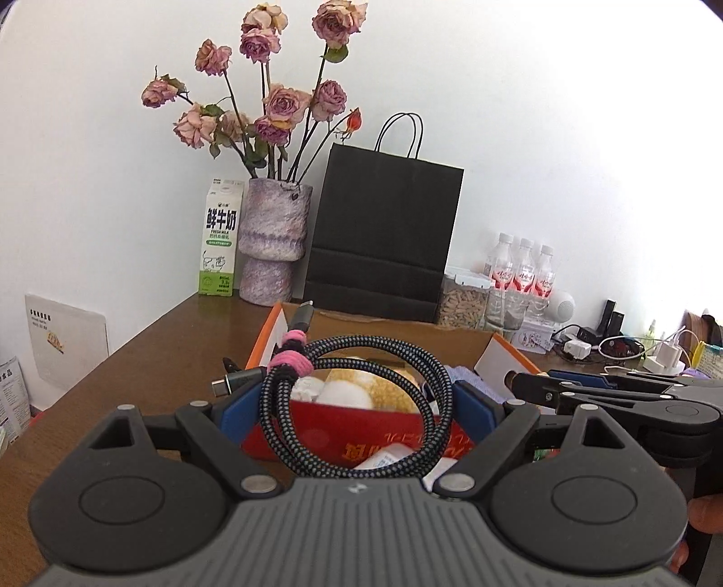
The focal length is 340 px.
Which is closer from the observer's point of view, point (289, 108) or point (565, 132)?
point (289, 108)

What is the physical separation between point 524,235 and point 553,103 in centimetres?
35.8

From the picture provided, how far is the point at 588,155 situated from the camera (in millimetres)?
661

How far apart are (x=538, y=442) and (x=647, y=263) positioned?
1.071 meters

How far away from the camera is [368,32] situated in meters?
0.580

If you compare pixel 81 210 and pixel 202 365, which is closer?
pixel 202 365

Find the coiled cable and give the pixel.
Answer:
[357,407]

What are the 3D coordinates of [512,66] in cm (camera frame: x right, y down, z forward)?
(36.9, -56.6, 60.1)

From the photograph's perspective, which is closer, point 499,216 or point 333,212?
point 333,212

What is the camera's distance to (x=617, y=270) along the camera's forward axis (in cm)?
74.7

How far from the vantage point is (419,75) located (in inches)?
24.17

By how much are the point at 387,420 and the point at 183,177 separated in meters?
0.696

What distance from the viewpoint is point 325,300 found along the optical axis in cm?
62.9

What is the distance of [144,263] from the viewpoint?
708 millimetres

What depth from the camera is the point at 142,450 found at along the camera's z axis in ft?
0.206

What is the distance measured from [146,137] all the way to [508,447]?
889 mm

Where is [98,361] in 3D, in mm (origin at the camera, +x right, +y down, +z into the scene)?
(-769, 174, 772)

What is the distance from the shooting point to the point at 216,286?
0.633 metres
